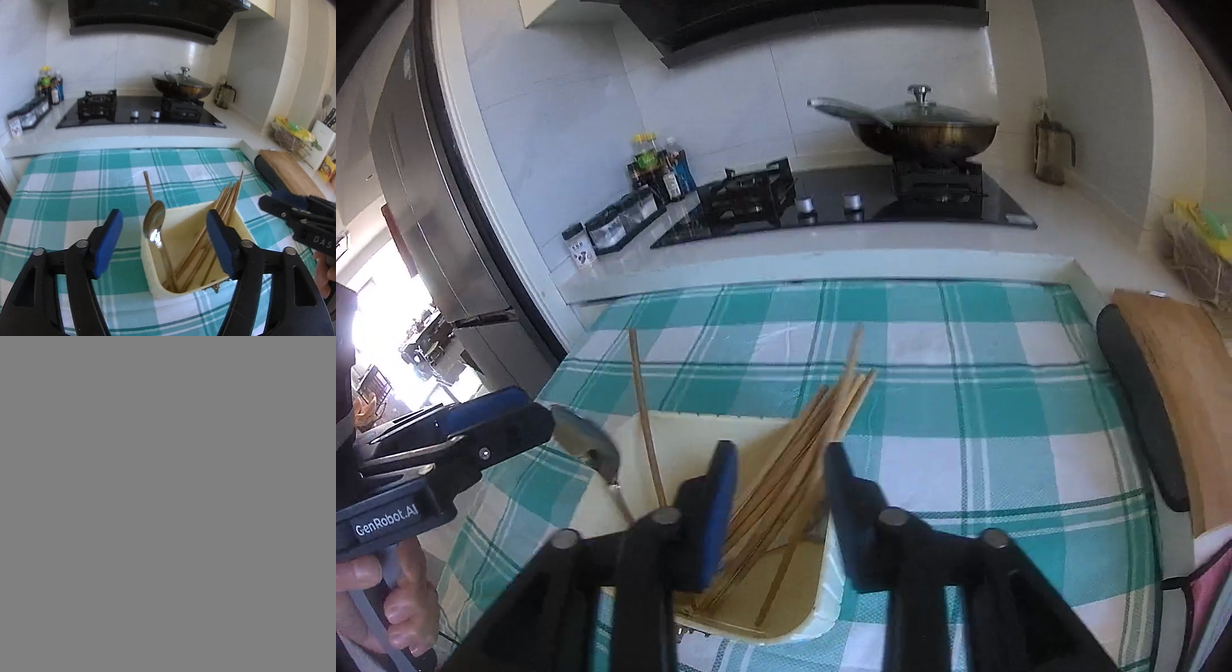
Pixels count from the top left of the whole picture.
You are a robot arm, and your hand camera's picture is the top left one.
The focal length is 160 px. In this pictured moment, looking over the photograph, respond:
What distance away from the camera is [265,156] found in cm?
53.4

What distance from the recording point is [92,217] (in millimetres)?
326

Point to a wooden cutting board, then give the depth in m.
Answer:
(291, 173), 0.466 m

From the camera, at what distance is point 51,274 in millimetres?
56

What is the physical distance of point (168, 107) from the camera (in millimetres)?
745

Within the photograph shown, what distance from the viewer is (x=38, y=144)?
42.7 cm

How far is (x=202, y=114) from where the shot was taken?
78.5 cm

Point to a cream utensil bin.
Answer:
(238, 226)

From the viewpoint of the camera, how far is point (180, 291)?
226mm

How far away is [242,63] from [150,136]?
2.758 feet

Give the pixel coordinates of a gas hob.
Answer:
[139,111]

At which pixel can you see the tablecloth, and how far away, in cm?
[66, 202], 34.1 cm

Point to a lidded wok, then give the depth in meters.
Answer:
(181, 84), 0.603 meters

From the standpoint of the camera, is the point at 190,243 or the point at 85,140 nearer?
the point at 190,243

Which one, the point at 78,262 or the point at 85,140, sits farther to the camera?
the point at 85,140

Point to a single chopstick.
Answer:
(148,187)

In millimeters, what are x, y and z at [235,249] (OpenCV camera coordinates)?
(39, 45, 75)

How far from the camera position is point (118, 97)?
0.84 m

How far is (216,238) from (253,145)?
64.1 centimetres

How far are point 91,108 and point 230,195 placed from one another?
0.66m

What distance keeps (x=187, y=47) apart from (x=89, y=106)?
72.2 cm

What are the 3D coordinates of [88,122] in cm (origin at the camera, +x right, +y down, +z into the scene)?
(-31.1, -18.1, 55.6)

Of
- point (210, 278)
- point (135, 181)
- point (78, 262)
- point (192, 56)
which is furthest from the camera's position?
point (192, 56)
